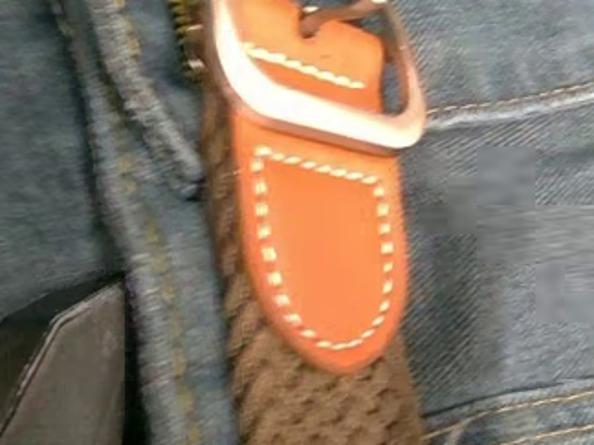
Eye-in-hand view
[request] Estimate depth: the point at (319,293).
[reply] The estimated depth of the point at (319,293) from the camera is 100 millimeters.
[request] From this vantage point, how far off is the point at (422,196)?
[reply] Along the camera's viewing axis, the point at (422,196) is 129 millimeters out.
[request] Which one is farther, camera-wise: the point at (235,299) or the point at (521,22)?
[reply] Between the point at (235,299) and the point at (521,22), the one lying at greater depth is the point at (521,22).
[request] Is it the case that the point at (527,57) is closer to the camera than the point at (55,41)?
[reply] nope
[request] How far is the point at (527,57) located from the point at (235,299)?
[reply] The estimated distance from the point at (235,299) to the point at (527,57) is 89 millimeters.
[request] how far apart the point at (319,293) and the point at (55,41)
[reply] The distance separating the point at (319,293) and the point at (55,41) is roughly 56 millimeters.
